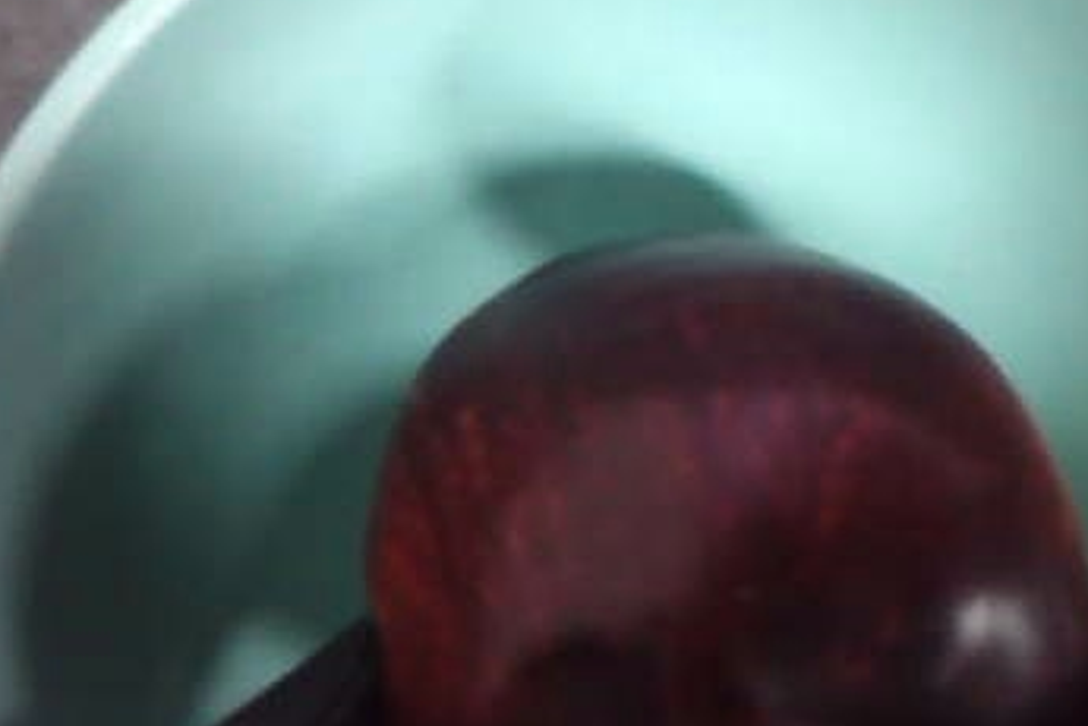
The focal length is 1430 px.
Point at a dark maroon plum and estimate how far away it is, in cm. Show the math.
Location: (730, 579)
Endpoints: (386, 668), (1084, 560)
Size in the image = √((1084 - 386)² + (668 - 560)²) = 706 px
Actual size ≈ 5.2 cm
Distance from the camera = focal length × actual size / size in the image = 1430 × 5.2 / 706 = 10.5 cm
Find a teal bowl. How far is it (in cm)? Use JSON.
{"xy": [834, 11], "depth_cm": 13.7}
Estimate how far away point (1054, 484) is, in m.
0.111
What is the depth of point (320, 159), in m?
0.131
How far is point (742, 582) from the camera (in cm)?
9.7
